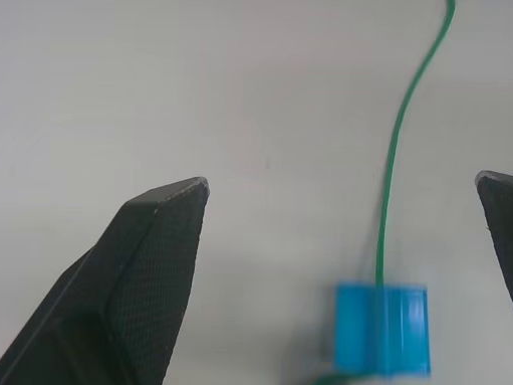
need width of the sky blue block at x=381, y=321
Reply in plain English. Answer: It measures about 0.028 metres.
